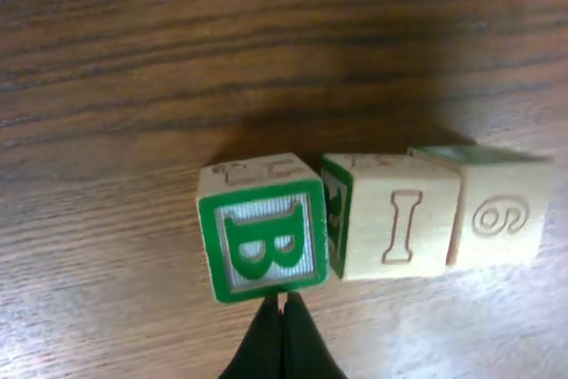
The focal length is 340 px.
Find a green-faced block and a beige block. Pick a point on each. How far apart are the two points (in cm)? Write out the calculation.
Green-faced block: pixel (260, 198), depth: about 8.0 cm
Beige block: pixel (506, 190), depth: about 9.2 cm
Gap across the image: about 6.6 cm
Depth gap = 9.2 - 8.0 = 1.2 cm
Distance = sqrt(gap across the image^2 + depth gap^2) = sqrt(6.6^2 + 1.2^2) = 6.7 cm
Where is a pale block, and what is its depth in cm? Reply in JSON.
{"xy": [391, 194], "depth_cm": 8.6}
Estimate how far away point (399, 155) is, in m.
0.111
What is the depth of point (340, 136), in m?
0.111
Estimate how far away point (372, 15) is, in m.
0.103
